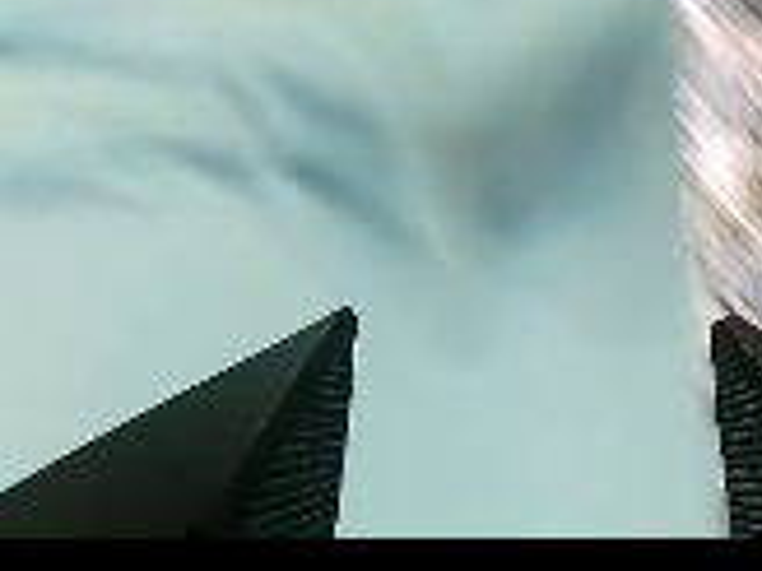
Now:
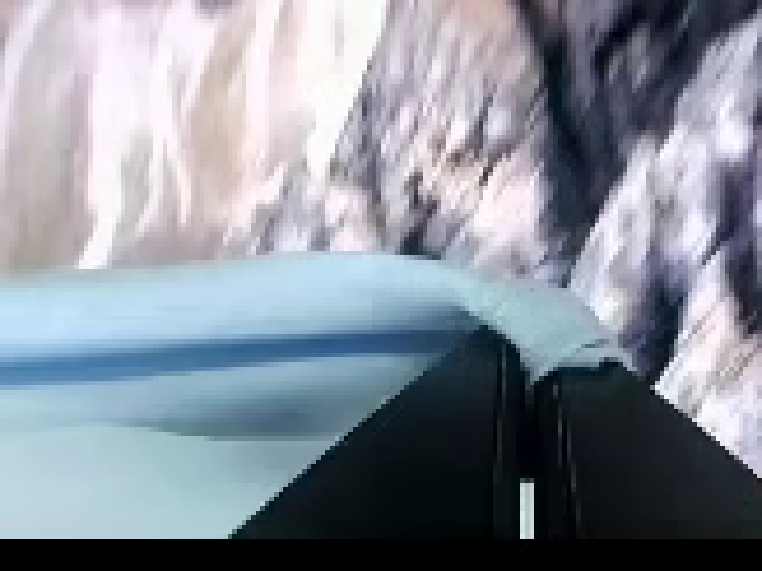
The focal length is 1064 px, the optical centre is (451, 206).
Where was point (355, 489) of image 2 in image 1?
on the gripper
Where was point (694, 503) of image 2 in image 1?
on the gripper
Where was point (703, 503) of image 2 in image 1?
on the gripper
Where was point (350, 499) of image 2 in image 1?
on the gripper
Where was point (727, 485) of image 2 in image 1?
on the gripper
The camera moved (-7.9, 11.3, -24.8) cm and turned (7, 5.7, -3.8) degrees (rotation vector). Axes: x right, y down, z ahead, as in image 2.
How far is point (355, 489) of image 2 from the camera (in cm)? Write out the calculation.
In image 1: it moves with the camera, so can't triangulate
Depth by eye ≈ 11.2 cm
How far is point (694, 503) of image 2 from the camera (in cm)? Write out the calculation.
In image 1: it moves with the camera, so can't triangulate
Depth by eye ≈ 10.9 cm
